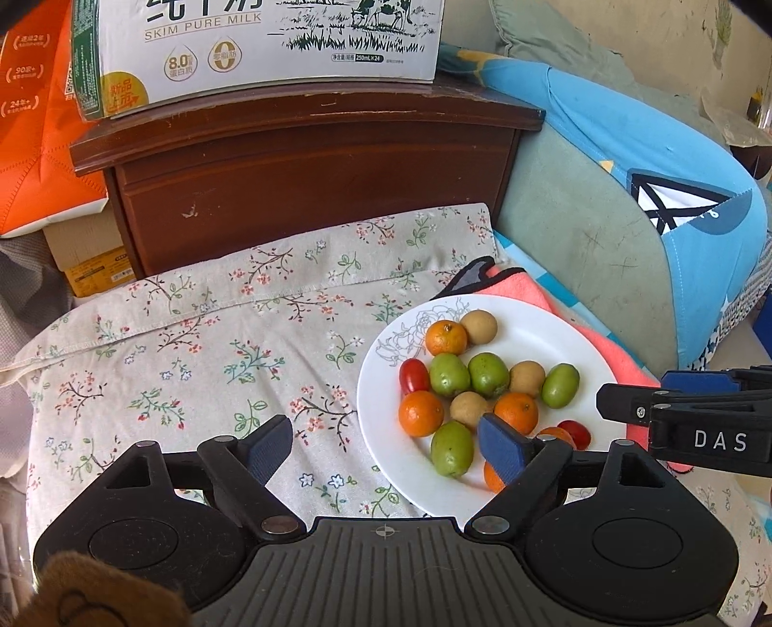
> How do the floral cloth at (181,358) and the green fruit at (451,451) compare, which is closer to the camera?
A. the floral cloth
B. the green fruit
B.
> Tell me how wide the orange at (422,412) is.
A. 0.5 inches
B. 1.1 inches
B.
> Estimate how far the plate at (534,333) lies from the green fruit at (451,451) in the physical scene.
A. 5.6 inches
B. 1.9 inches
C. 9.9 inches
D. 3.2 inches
A.
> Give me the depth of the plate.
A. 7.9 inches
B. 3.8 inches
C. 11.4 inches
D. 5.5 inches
C.
